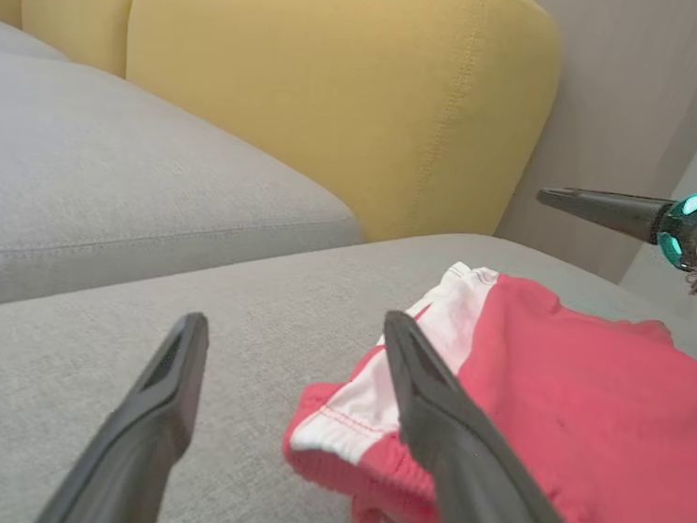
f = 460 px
Is the camera more than 1600 mm away from pixel (x=560, y=23)? True or false?
=> false
Please tell me the depth of pixel (x=197, y=301) as seen from the camera. In mm, please.
=> 276
How far away does pixel (x=475, y=92) sit from the point where this was shot (mm)?
=> 661
how much further is pixel (x=225, y=27) than pixel (x=205, y=167) from the cam
In mm, please.
=> 375
Quick one: depth of pixel (x=2, y=322) (mm)?
=> 220
Say whether pixel (x=596, y=1) is located less than 500 mm from the camera that shot this. True or false?
=> false
How far does pixel (x=596, y=1) sit from pixel (x=197, y=301) (mm)?
=> 850
